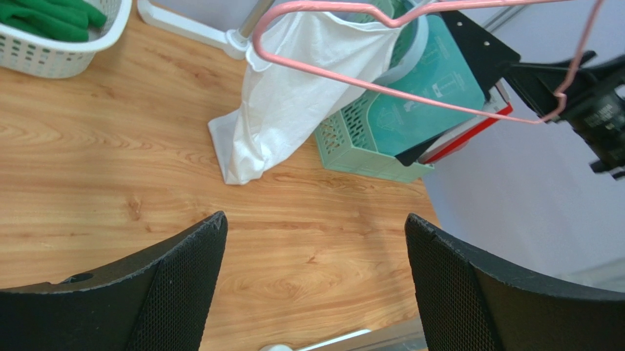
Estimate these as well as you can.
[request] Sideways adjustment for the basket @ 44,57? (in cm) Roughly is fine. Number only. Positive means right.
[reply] -31
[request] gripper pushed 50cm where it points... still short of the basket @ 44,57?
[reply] no
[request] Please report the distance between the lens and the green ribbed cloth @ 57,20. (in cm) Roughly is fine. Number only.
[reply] 38
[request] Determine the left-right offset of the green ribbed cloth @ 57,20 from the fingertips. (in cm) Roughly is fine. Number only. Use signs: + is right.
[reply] -32
